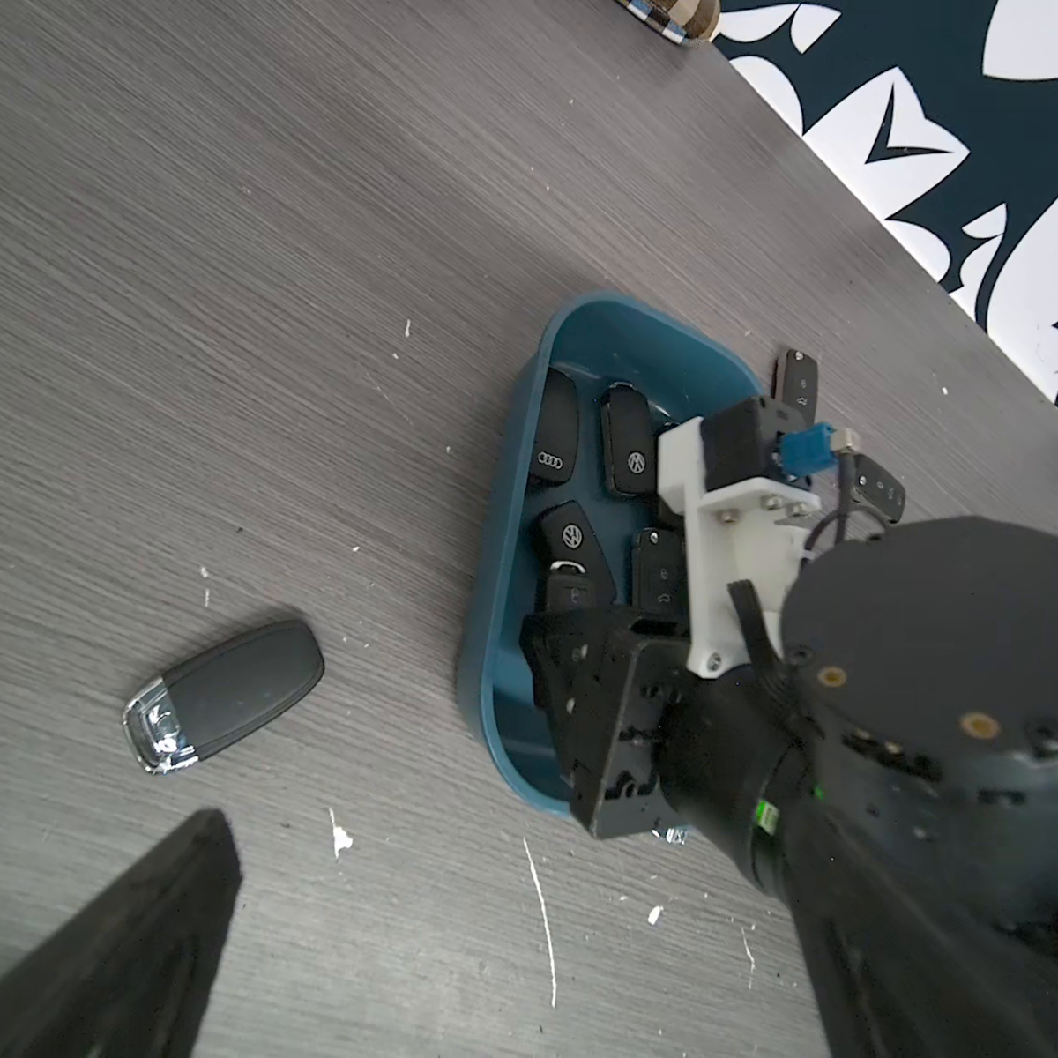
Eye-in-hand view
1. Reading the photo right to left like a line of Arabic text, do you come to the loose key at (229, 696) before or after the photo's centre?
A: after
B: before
A
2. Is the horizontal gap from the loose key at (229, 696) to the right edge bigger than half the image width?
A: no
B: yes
B
